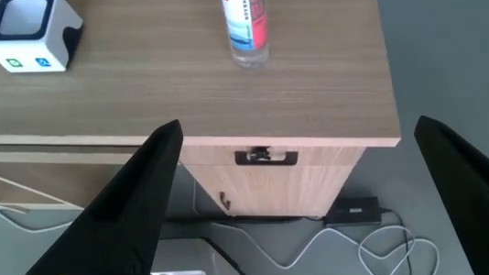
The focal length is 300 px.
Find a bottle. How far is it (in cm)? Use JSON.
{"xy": [251, 31], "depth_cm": 40.4}
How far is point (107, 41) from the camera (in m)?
0.516
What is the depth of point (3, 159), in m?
0.571
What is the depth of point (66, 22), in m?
0.487
